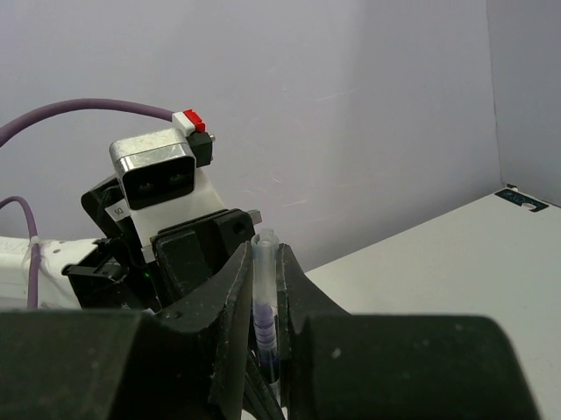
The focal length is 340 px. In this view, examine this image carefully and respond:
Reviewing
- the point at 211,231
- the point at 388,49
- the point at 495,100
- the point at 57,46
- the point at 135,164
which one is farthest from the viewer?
the point at 495,100

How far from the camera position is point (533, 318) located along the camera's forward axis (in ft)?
1.568

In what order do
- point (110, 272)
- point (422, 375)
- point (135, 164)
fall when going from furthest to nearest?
1. point (110, 272)
2. point (135, 164)
3. point (422, 375)

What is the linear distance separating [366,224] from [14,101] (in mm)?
713

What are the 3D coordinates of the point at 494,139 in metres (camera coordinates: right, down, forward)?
(0.480, -0.170, 0.763)

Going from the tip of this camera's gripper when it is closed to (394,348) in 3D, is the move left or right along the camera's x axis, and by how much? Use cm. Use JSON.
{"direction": "right", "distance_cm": 1.7}

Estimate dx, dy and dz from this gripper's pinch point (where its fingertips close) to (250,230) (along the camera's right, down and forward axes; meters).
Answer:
(-0.013, -0.007, 0.067)

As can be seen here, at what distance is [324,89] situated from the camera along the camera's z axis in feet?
2.157

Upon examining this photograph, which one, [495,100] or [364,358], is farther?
[495,100]

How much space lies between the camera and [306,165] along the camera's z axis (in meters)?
0.711

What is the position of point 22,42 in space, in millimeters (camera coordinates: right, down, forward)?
(-409, -274, 538)

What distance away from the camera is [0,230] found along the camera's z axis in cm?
65.0

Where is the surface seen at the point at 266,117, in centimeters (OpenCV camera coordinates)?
(-2.7, -18.7, 65.9)

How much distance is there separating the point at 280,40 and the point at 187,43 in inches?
6.39

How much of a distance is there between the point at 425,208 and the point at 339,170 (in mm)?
241

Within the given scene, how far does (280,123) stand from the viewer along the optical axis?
668mm

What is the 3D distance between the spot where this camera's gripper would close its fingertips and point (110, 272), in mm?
210

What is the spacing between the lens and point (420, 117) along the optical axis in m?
0.713

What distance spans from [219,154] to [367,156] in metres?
0.308

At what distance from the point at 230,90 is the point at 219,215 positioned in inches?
18.62

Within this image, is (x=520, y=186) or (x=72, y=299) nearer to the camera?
(x=72, y=299)

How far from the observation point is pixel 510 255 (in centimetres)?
59.3

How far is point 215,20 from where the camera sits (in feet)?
1.896

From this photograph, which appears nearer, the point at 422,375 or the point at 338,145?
the point at 422,375

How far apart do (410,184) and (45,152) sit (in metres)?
0.731

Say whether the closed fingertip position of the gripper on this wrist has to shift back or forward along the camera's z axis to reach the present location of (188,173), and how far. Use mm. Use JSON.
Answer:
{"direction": "forward", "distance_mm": 53}

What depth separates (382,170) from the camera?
744 millimetres
